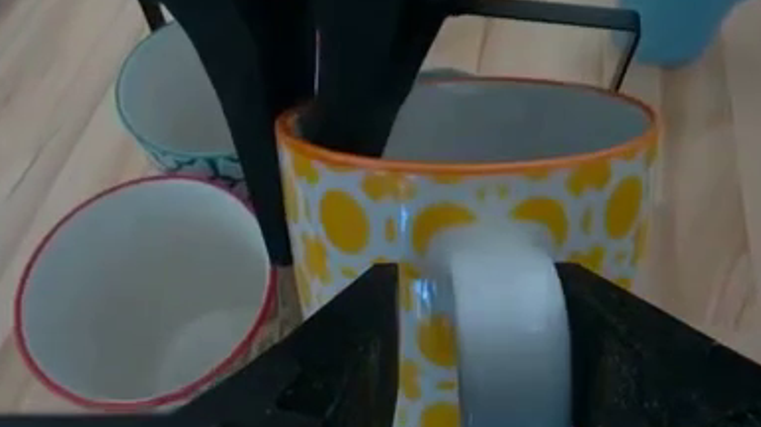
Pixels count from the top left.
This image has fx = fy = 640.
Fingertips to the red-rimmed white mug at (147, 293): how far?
Close to 20.1 cm.
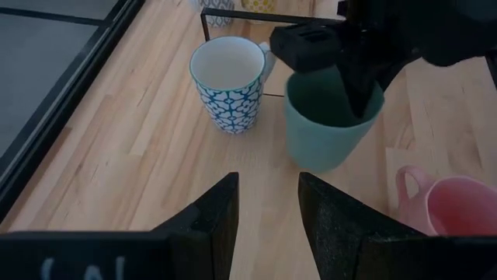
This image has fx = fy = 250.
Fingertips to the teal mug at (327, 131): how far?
Close to 12.2 cm.
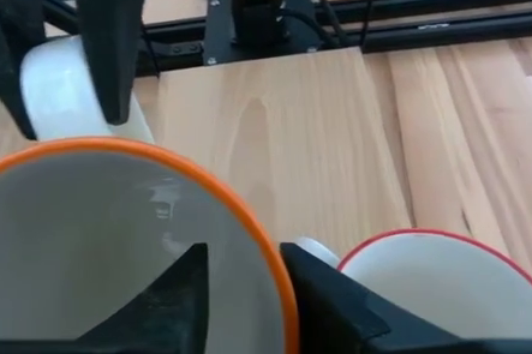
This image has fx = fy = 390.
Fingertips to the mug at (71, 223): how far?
Close to 5.2 cm.
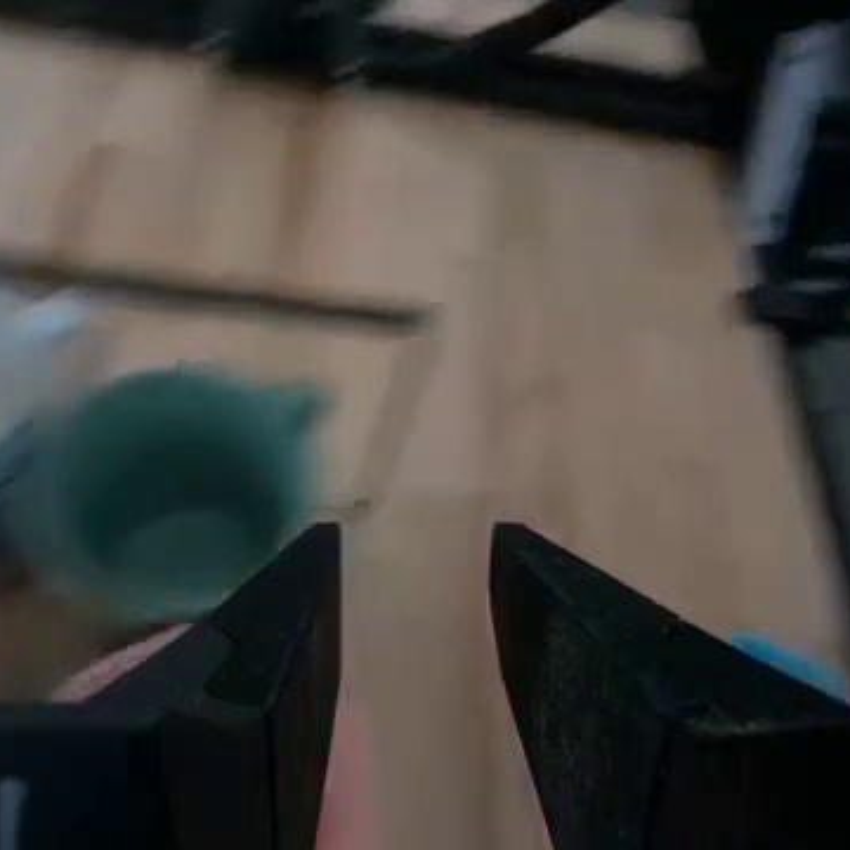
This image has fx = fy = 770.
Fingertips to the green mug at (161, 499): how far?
Close to 22.5 cm.
